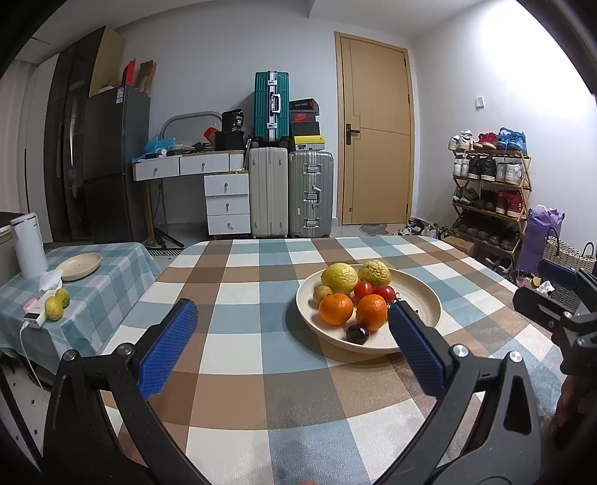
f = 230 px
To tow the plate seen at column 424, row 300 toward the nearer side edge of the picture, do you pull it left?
no
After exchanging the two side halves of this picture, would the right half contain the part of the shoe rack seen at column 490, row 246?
no
